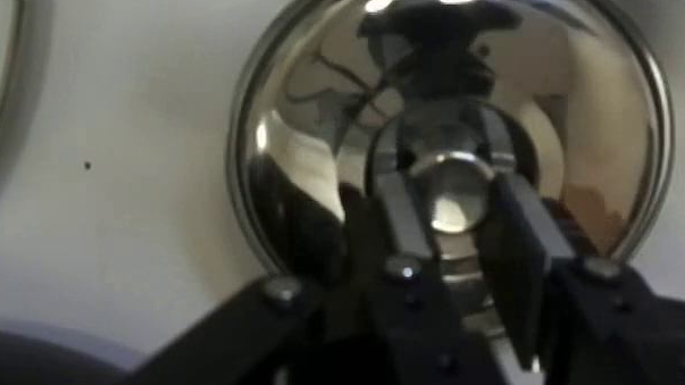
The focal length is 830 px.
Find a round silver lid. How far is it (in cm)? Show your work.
Location: (454, 65)
Edges: (238, 97), (671, 128)
Size in pixels = √((671 − 238)² + (128 − 97)²) = 434 px
Physical size ≈ 9.5 cm
Distance = focal length × physical size / size in pixels = 830 × 9.5 / 434 = 18.2 cm
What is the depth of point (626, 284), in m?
0.127
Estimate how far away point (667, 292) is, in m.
0.204
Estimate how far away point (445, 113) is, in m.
0.178
